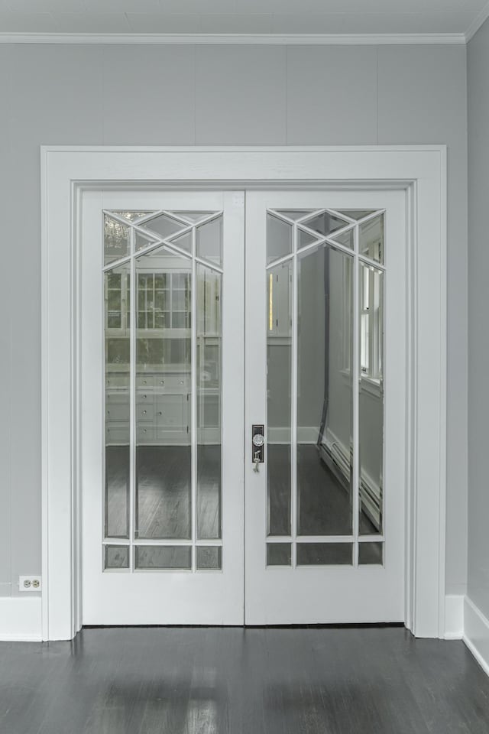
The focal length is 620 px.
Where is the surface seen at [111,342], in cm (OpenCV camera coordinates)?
(-64, -12, 297)

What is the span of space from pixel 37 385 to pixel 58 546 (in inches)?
29.1

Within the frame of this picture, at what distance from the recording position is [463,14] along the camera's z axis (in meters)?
2.60

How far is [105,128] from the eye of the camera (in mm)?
2809

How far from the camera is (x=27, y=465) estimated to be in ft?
9.39

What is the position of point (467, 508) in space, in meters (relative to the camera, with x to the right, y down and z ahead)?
(1.03, 0.65, 2.86)

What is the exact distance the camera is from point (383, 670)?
255 cm

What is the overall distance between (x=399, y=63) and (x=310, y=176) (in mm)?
650

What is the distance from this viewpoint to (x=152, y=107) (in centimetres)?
281

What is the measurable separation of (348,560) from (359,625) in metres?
0.31

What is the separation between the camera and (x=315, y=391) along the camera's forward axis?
2953 millimetres

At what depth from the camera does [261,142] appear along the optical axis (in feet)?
9.24

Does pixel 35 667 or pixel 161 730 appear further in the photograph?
pixel 35 667

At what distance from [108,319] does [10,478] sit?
2.82 feet

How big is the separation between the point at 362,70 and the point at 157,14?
0.93 m

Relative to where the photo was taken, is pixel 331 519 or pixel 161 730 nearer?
pixel 161 730

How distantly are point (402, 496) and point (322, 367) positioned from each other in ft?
2.39

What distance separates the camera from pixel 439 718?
7.34 feet

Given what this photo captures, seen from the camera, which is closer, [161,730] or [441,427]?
[161,730]

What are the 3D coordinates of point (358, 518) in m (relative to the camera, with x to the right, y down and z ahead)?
(0.55, 0.72, 2.98)

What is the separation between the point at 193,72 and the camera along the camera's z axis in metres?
2.81
